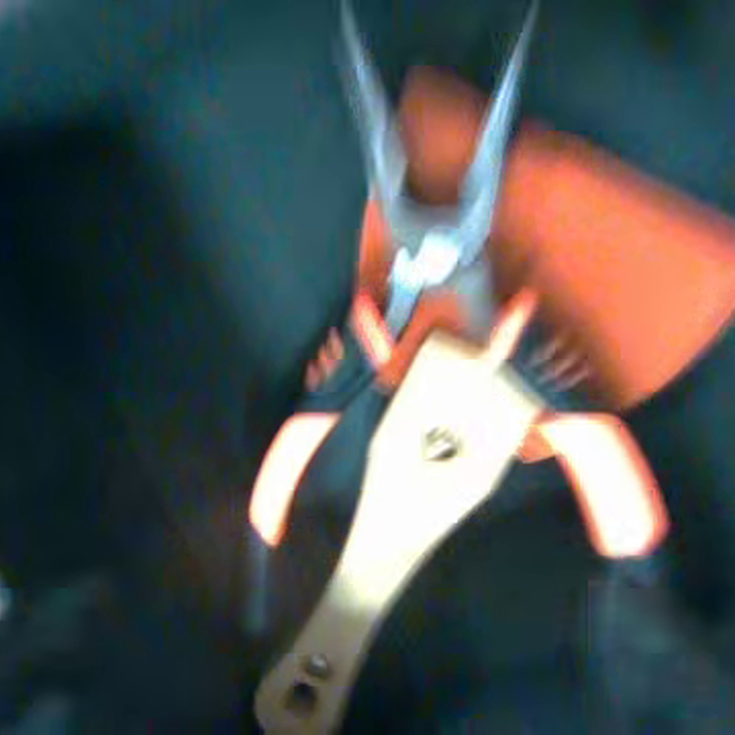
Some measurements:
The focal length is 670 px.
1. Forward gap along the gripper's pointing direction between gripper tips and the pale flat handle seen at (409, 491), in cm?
7.3
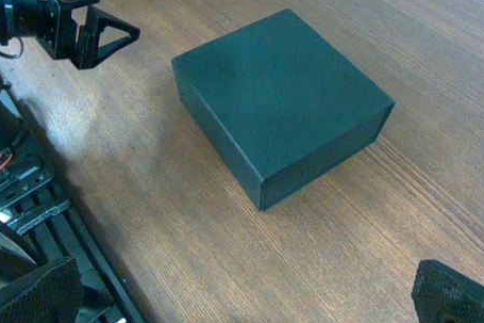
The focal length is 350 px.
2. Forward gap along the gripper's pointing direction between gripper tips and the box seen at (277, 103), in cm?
30.4
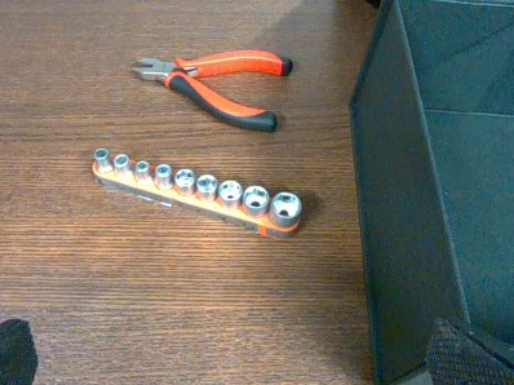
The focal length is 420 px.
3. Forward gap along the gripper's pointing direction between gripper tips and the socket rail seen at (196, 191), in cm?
13.8
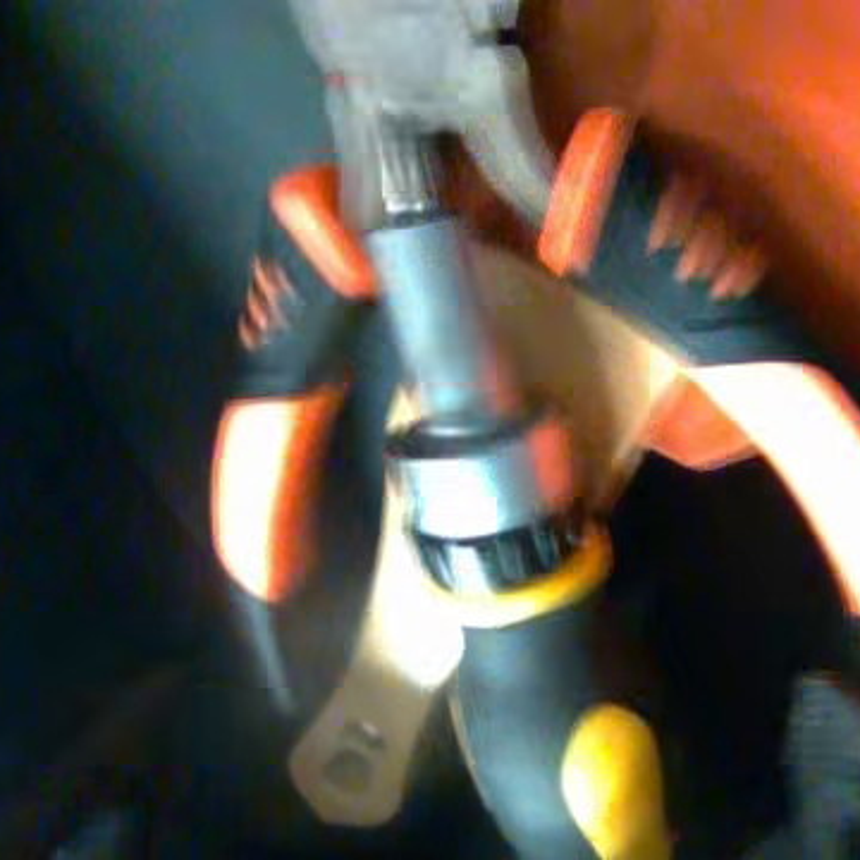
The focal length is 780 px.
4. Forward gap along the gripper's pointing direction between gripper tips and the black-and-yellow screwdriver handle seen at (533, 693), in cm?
0.6
